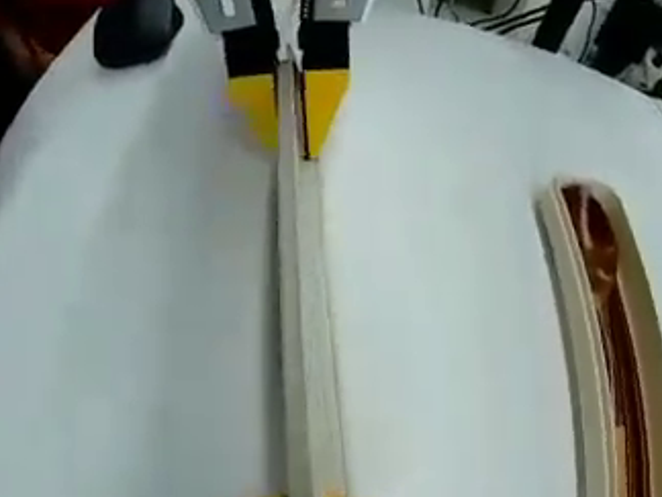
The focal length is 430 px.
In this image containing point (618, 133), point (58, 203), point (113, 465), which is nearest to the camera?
point (113, 465)

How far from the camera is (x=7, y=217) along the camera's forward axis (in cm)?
18.3

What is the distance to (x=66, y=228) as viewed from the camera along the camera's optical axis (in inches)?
7.24

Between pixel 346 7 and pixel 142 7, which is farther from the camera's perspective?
pixel 142 7

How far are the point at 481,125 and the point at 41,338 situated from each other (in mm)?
273

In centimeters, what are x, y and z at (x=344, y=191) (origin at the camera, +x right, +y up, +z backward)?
(0.7, 2.9, -21.4)

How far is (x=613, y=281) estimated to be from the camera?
0.192 meters

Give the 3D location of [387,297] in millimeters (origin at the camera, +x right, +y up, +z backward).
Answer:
(24, -21, -185)

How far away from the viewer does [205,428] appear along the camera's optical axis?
0.475ft

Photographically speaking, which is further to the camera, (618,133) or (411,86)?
(618,133)

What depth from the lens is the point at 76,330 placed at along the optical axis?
0.158m

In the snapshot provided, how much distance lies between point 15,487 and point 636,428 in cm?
27.4

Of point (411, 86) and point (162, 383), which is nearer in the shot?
point (162, 383)

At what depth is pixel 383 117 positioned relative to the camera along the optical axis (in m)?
0.251

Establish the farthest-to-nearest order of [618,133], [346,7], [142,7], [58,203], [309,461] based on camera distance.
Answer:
[618,133], [142,7], [58,203], [346,7], [309,461]

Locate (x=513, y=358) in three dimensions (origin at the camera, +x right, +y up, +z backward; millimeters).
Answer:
(82, -47, -176)

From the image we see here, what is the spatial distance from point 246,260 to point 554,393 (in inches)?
5.97

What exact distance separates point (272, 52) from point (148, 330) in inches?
5.10

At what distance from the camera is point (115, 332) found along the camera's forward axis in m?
0.160

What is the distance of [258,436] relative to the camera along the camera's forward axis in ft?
0.480

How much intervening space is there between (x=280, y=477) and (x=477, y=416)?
0.270 feet

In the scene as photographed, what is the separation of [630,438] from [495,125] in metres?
0.203

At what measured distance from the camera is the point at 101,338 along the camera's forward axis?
157mm
